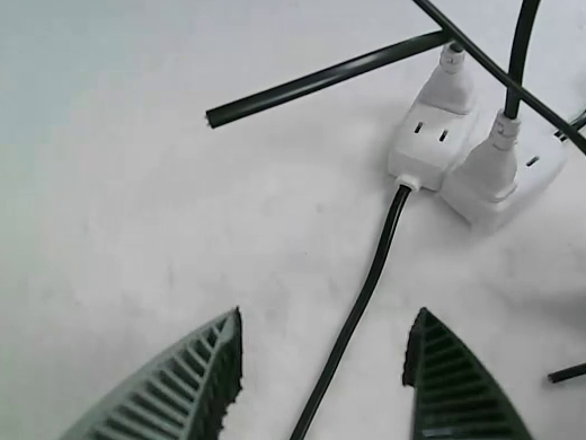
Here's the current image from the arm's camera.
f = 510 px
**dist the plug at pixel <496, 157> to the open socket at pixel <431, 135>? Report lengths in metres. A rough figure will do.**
0.04 metres

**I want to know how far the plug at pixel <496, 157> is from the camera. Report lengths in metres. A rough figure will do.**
0.21 metres

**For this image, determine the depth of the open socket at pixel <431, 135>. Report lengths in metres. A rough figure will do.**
0.25 metres

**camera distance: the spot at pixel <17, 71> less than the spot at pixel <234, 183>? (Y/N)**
N

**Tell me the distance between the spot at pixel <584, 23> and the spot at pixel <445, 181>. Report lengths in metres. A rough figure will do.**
0.15 metres

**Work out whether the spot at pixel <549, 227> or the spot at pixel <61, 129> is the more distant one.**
The spot at pixel <61, 129>

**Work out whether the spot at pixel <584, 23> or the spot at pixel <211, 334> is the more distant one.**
The spot at pixel <584, 23>

